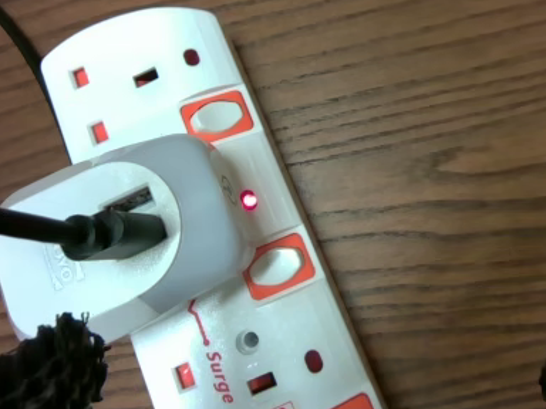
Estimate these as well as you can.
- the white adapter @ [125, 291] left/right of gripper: left
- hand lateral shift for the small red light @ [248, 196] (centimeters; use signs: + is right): -3
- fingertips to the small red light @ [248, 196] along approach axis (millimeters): 63
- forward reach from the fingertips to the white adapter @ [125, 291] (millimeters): 20
